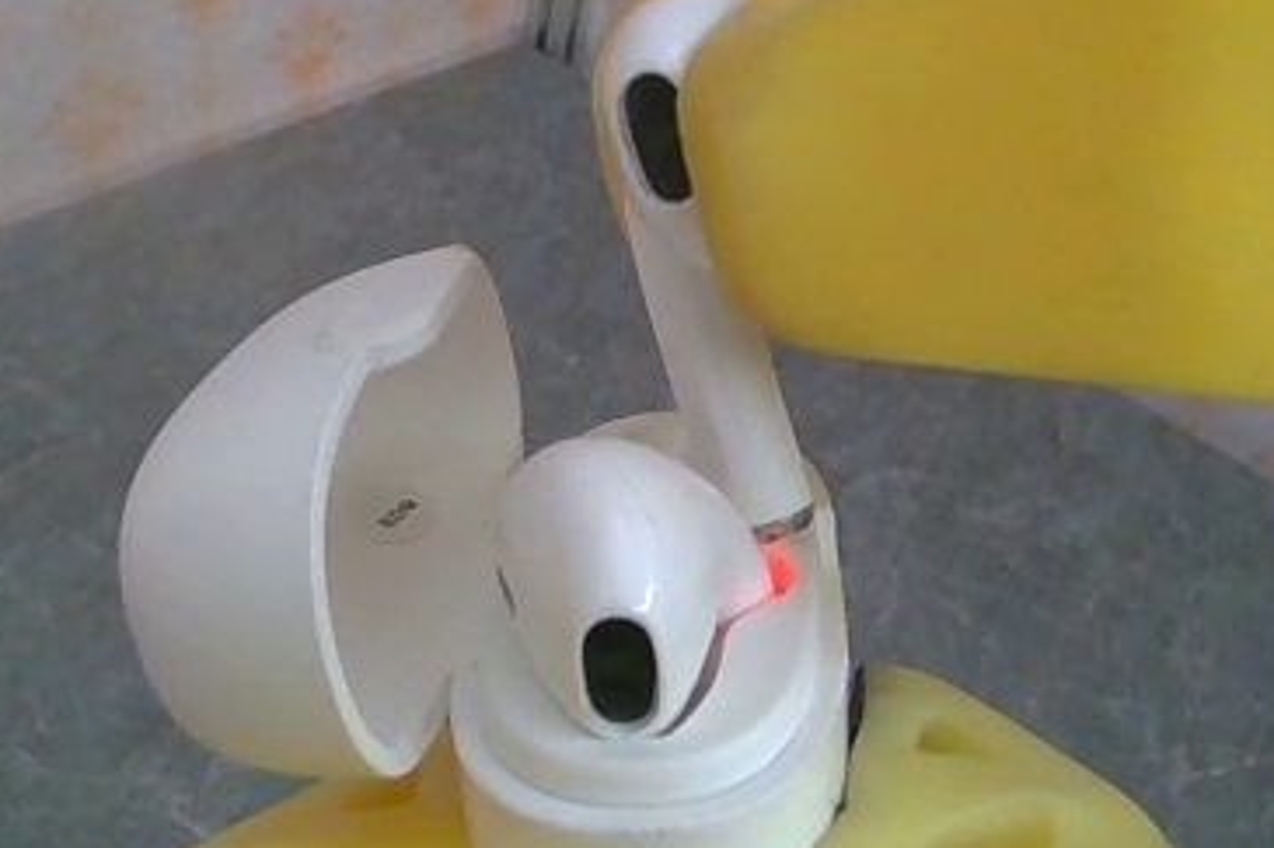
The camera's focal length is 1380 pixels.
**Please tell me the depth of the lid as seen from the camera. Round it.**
about 0.08 meters

